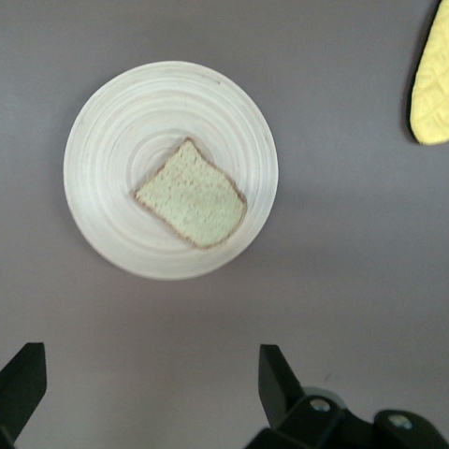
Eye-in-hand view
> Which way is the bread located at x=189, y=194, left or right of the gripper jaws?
It's right for the bread located at x=189, y=194.
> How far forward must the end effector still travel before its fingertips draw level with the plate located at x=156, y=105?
The plate located at x=156, y=105 is 35.9 cm ahead.
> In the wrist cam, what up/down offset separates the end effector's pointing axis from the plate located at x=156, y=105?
Nudge it 20.3 cm up.
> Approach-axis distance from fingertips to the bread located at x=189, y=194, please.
36.6 cm from the fingertips.
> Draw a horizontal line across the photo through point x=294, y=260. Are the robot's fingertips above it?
No.
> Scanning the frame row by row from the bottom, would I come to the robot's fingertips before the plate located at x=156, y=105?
Yes.
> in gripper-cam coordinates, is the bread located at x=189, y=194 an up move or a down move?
The answer is up.
